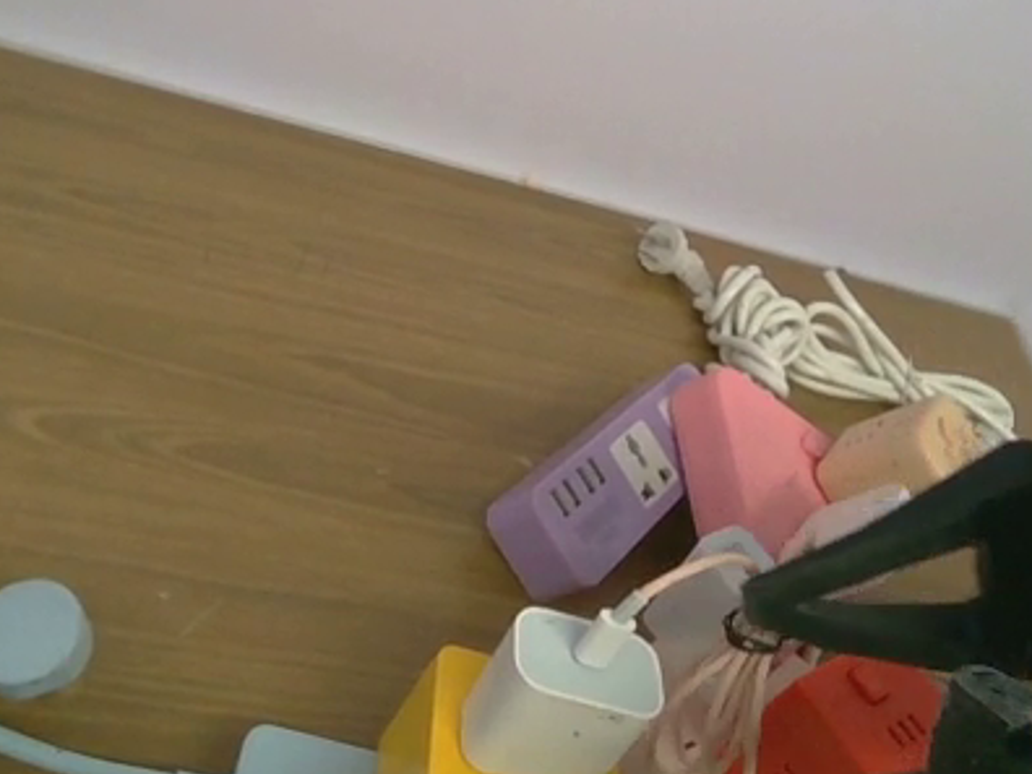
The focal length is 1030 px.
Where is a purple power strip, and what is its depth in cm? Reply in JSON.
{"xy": [587, 506], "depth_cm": 43.9}
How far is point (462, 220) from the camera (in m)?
0.642
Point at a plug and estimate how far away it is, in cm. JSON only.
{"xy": [572, 689], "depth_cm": 25.8}
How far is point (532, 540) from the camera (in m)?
0.429
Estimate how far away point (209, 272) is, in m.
0.527
